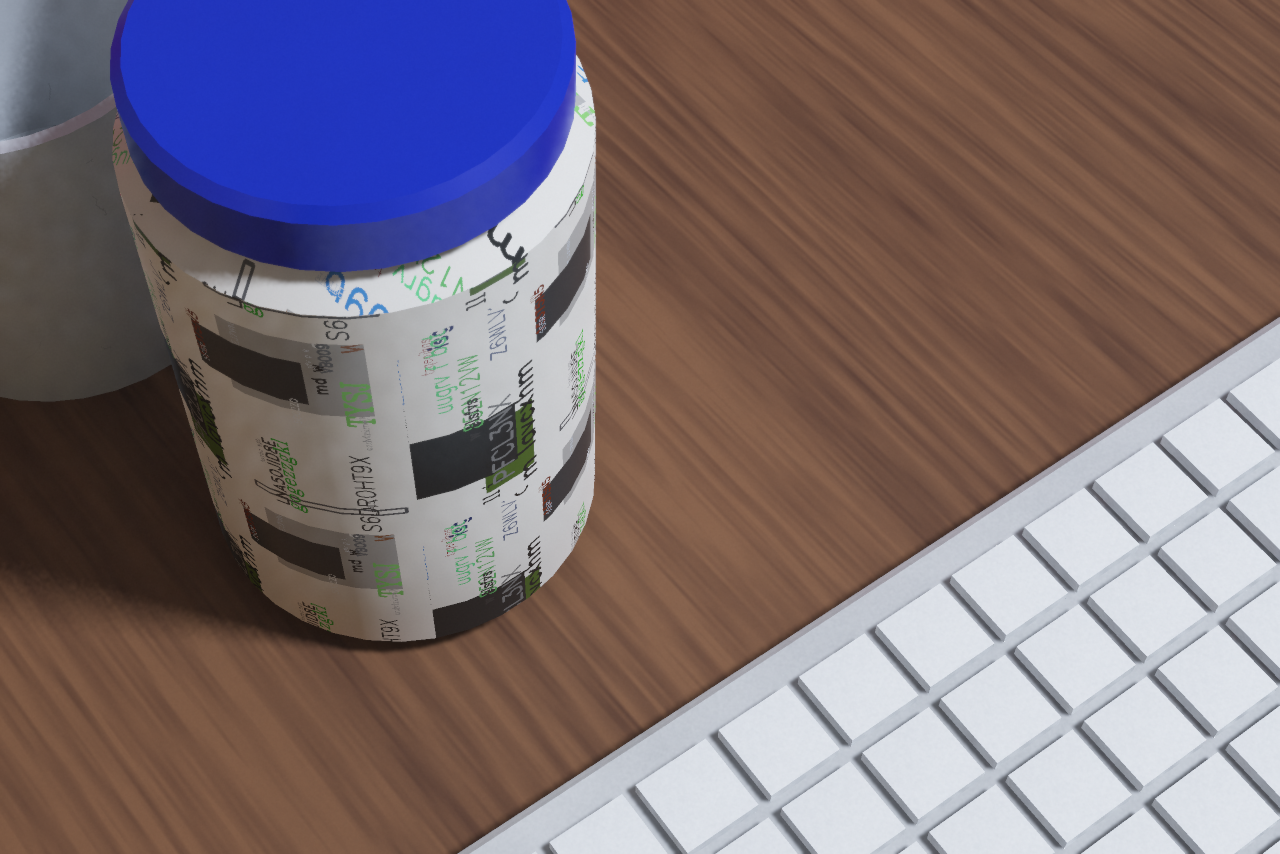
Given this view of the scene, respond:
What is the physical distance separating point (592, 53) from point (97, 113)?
151 millimetres

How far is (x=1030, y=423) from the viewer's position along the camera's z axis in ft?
1.427

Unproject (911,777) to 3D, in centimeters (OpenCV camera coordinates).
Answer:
(5.0, 6.4, 37.1)

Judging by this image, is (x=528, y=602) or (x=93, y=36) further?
(x=93, y=36)

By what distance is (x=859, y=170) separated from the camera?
18.64 inches

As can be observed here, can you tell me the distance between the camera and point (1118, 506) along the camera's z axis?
40.5 centimetres

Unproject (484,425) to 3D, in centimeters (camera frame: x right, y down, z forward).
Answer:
(-2.6, 0.0, 34.3)

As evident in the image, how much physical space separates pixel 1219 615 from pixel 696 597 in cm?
10.3

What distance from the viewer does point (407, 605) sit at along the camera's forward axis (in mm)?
384

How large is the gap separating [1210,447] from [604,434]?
12.5cm

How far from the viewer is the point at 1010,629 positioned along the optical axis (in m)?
0.388

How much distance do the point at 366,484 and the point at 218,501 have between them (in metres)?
0.051

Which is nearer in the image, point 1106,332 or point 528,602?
point 528,602

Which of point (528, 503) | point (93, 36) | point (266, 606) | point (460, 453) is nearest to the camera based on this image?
point (460, 453)

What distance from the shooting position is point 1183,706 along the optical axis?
1.257 feet

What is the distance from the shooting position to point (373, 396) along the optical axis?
12.83 inches

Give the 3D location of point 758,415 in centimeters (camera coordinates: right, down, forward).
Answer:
(2.5, -0.2, 43.5)

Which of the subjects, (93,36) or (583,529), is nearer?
(583,529)

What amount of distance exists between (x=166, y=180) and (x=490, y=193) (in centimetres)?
4.8

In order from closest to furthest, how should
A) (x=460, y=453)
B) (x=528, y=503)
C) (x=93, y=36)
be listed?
1. (x=460, y=453)
2. (x=528, y=503)
3. (x=93, y=36)

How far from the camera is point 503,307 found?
32.0cm

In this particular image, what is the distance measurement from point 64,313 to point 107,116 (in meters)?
0.052

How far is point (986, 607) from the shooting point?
15.38 inches
